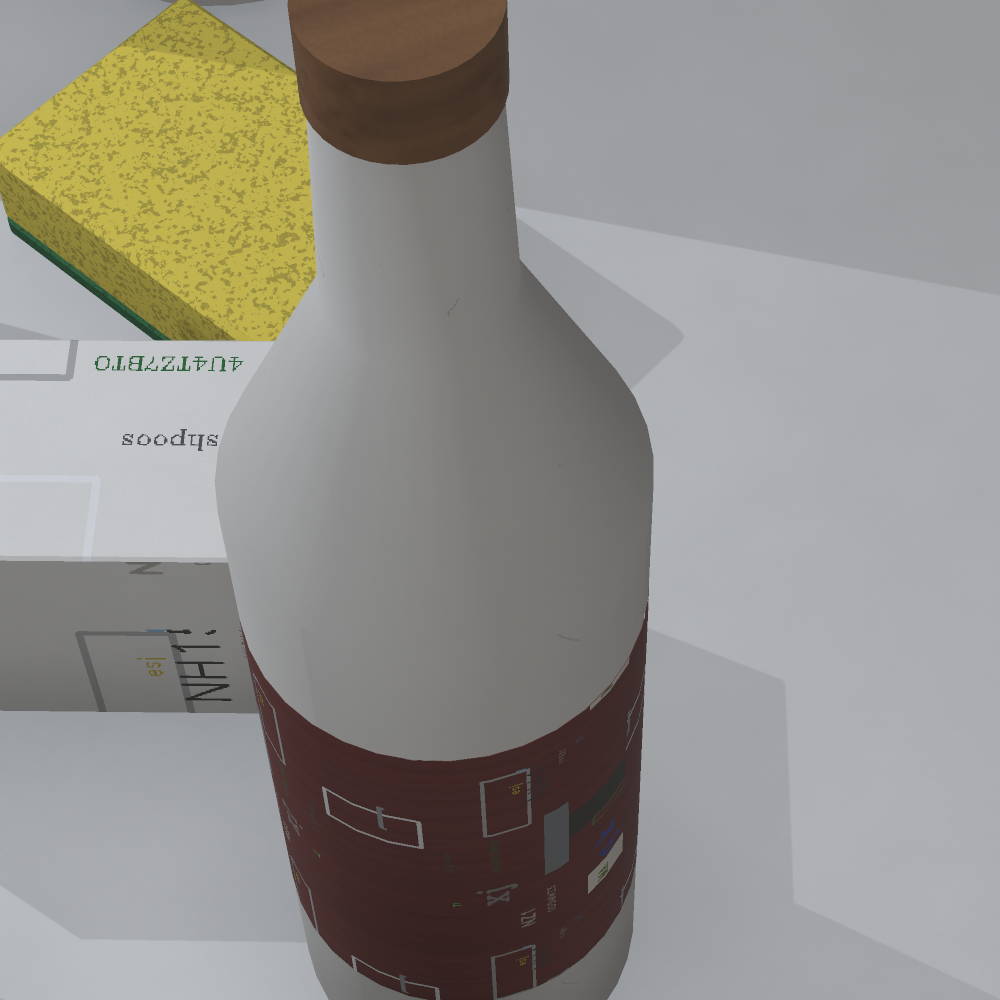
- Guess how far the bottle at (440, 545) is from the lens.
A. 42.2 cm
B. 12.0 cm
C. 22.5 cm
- A
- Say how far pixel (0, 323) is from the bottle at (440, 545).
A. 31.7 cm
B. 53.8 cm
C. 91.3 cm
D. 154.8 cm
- A
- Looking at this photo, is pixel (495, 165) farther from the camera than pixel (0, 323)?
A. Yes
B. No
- B
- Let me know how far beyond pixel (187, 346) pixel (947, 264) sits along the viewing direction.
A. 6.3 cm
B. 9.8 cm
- B
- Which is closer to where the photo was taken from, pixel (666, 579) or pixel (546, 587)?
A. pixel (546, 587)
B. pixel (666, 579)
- A
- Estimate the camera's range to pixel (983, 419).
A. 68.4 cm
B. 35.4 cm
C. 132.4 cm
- A
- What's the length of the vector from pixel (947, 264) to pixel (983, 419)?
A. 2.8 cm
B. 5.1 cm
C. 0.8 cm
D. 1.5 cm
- B
